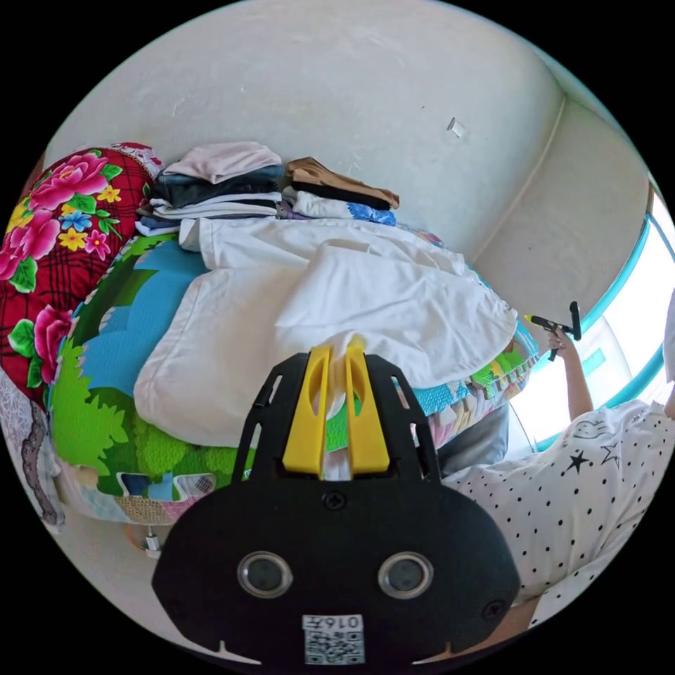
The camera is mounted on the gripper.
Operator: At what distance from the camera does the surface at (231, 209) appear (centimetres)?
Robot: 45.4 cm.
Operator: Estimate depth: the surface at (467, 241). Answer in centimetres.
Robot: 155.9 cm.
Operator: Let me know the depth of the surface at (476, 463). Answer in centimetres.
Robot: 51.2 cm.
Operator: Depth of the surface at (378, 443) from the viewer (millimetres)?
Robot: 67 mm.
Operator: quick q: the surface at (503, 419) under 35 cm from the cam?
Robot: No.
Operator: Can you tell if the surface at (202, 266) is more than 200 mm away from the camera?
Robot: Yes.
